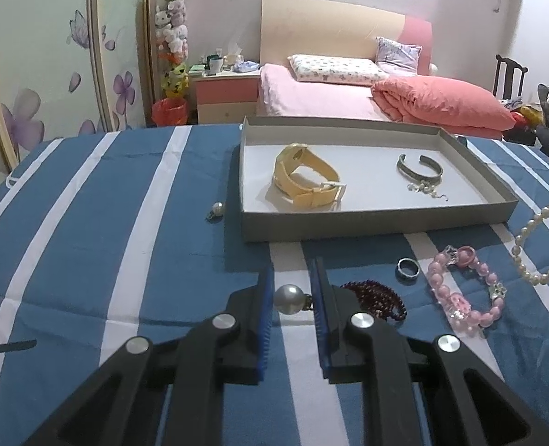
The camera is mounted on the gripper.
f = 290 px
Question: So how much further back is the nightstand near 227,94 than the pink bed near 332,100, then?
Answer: About 0.376 m.

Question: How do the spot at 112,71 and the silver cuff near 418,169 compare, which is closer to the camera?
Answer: The silver cuff near 418,169.

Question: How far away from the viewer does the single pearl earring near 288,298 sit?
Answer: About 0.112 m.

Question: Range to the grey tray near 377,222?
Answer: About 0.241 m.

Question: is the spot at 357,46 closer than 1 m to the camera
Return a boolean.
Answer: False

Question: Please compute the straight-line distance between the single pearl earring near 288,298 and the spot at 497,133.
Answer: About 1.619 m.

